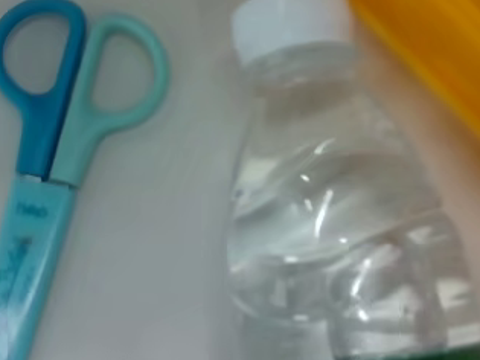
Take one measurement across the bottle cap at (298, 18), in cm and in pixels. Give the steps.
Real span: about 3.0 cm
Endpoints: (233, 32), (348, 8)
Span in pixels = sqrt((348 - 233)^2 + (32 - 8)^2) = 117 px
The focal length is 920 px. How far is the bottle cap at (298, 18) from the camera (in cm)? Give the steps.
Depth = focal length * real span / span in pixels = 920 * 3.0 / 117 = 23.6 cm
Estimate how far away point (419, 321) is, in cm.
20.8
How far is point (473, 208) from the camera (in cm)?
27.1
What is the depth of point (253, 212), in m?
0.23
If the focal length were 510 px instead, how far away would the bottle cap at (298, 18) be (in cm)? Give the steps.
Depth = focal length * real span / span in pixels = 510 * 3.0 / 117 = 13.1 cm
